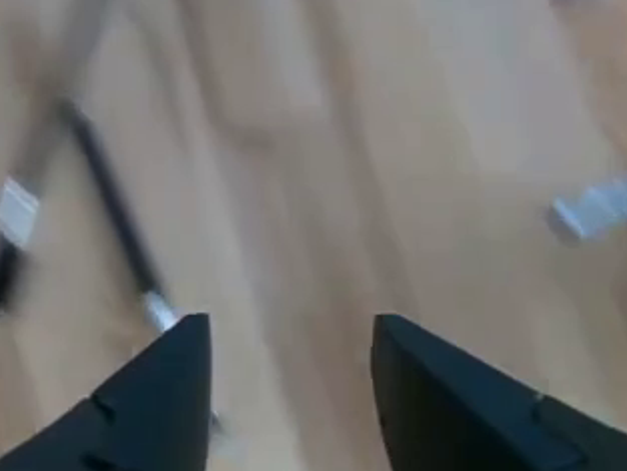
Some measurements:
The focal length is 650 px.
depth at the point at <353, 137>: 24 cm
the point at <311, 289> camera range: 24 cm
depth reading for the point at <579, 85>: 24 cm
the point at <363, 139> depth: 24 cm
